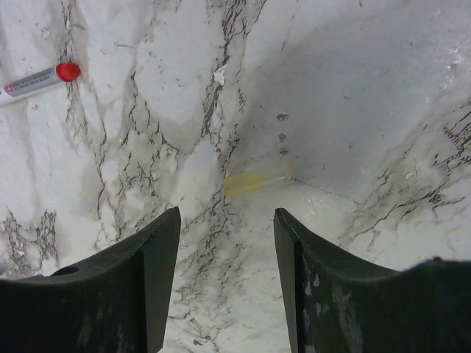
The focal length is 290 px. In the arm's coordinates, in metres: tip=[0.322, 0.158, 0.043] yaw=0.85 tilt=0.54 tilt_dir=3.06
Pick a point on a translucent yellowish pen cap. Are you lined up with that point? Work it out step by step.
Translucent yellowish pen cap: at (268, 173)
Going straight down, the gripper lands at: (243, 192)
Gap right in the picture ≈ 0.014 m
Gap up in the picture ≈ 0.014 m
Picture right, in the arm's axes = (cos(yaw), sin(yaw)) = (cos(0.85), sin(0.85)) = (0.660, 0.751)
Picture up, in the arm's axes = (-sin(yaw), cos(yaw)) = (-0.751, 0.660)
Move = gap right × picture right + gap up × picture up = 0.014 × (0.660, 0.751) + 0.014 × (-0.751, 0.660) = (-0.001, 0.020) m
Goal = tip + move = (0.322, 0.158) + (-0.001, 0.020) = (0.321, 0.178) m
Length of the move = √((-0.001)² + 0.020²) = 0.02002 m
Lined up (within 0.02 m)? 0.02002 ≥ 0.02, so no
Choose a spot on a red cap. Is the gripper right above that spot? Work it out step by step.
Red cap: at (68, 71)
Going straight down, the gripper lands at: (243, 192)
Gap right in the picture ≈ -0.100 m
Gap up in the picture ≈ 0.069 m
Picture right, in the arm's axes = (cos(yaw), sin(yaw)) = (cos(0.85), sin(0.85)) = (0.660, 0.751)
Picture up, in the arm's axes = (-sin(yaw), cos(yaw)) = (-0.751, 0.660)
Move = gap right × picture right + gap up × picture up = -0.100 × (0.660, 0.751) + 0.069 × (-0.751, 0.660) = (-0.118, -0.030) m
Goal = tip + move = (0.322, 0.158) + (-0.118, -0.030) = (0.204, 0.128) m
Length of the move = √((-0.118)² + (-0.030)²) = 0.122 m
Lined up (within 0.02 m)? 0.122 ≥ 0.02, so no
